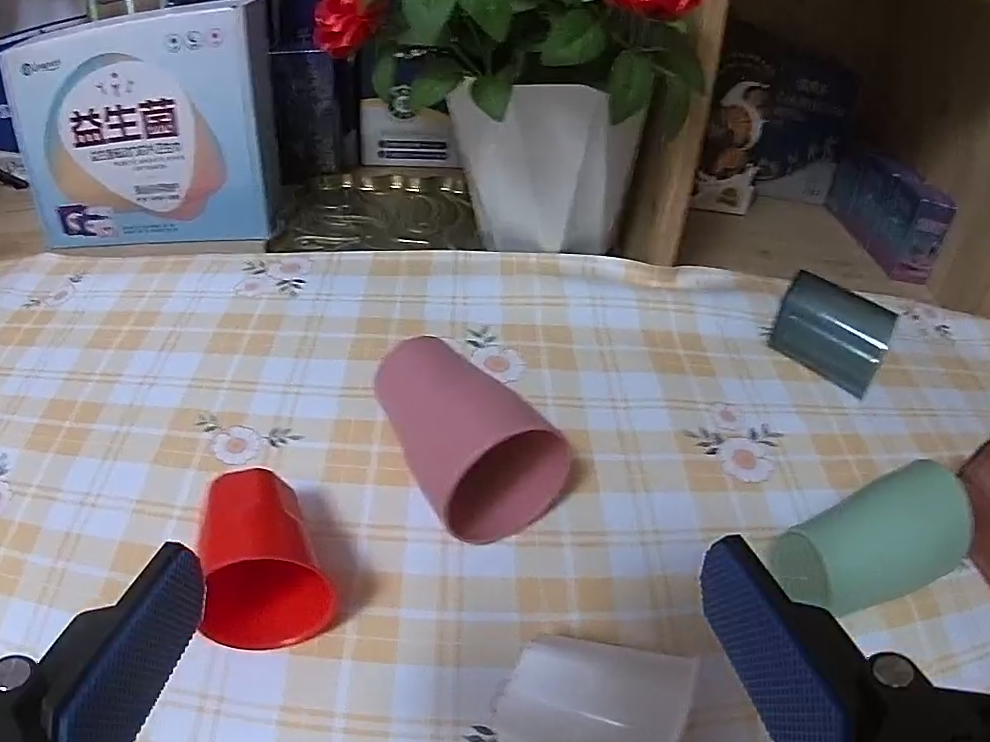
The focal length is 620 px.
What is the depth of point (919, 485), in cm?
25.3
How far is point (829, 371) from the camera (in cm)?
41.5
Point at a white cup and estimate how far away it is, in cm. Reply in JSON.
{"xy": [594, 710], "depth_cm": 19.5}
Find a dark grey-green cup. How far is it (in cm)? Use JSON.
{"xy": [833, 331], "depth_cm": 39.7}
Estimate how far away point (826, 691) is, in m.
0.064
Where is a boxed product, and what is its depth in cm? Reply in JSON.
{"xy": [144, 124], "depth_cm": 50.4}
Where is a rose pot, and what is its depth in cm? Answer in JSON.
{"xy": [550, 173], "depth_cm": 45.9}
